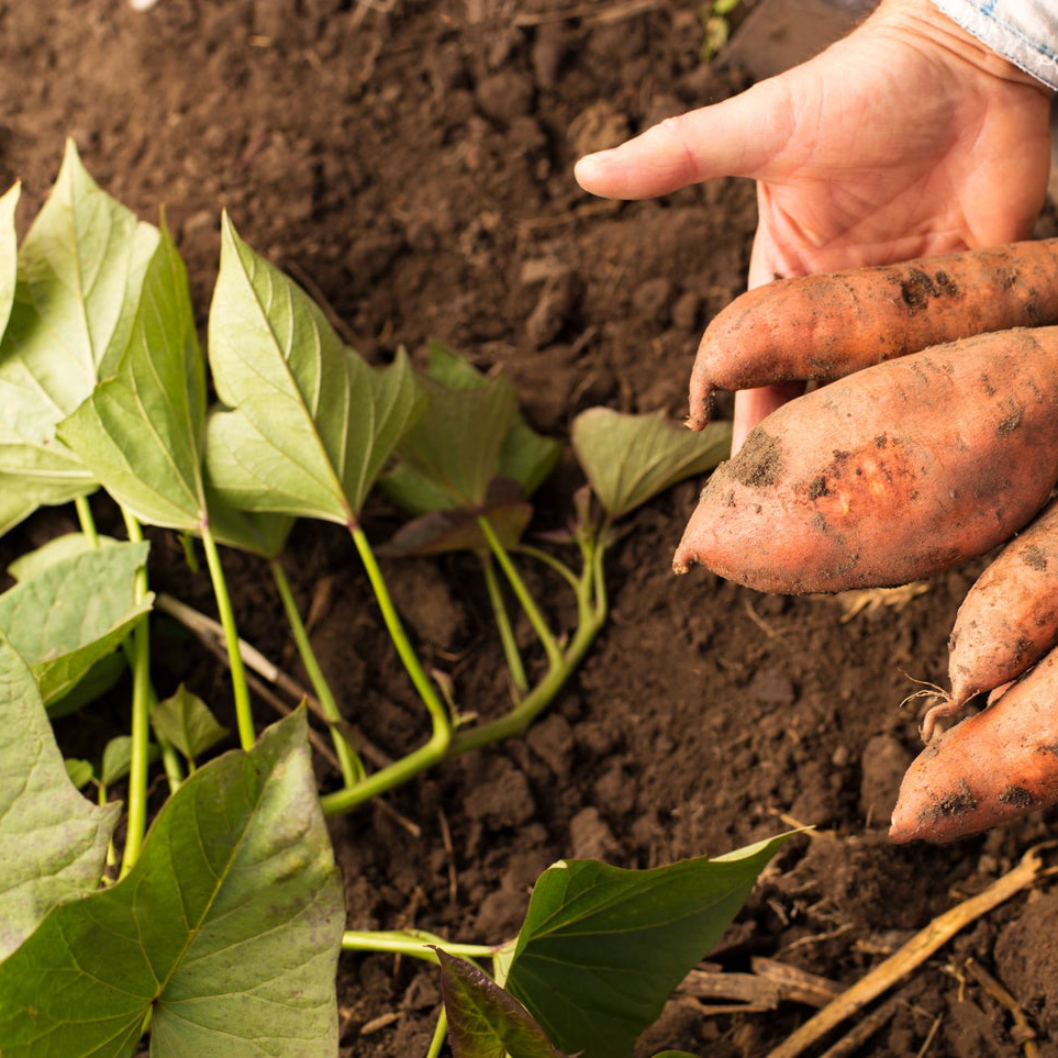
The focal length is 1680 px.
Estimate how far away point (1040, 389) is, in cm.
50.5
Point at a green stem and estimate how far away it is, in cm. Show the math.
Pixel: (136, 722)
Edge pixels: (124, 877), (136, 519)
Apparent size = √((136 − 124)² + (877 − 519)²) = 358 px
Actual size ≈ 11.8 cm
Depth = focal length × actual size ÷ apparent size = 1680 × 11.8 ÷ 358 = 55.4 cm
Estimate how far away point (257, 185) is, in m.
0.72
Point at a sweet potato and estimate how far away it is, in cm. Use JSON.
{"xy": [917, 307], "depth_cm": 53.2}
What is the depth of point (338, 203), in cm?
71.9
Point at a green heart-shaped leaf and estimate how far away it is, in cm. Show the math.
Pixel: (153, 405)
Edge pixels: (143, 520), (165, 234)
Apparent size = √((165 − 143)² + (520 − 234)²) = 287 px
Actual size ≈ 9.4 cm
Depth = focal length × actual size ÷ apparent size = 1680 × 9.4 ÷ 287 = 55.0 cm
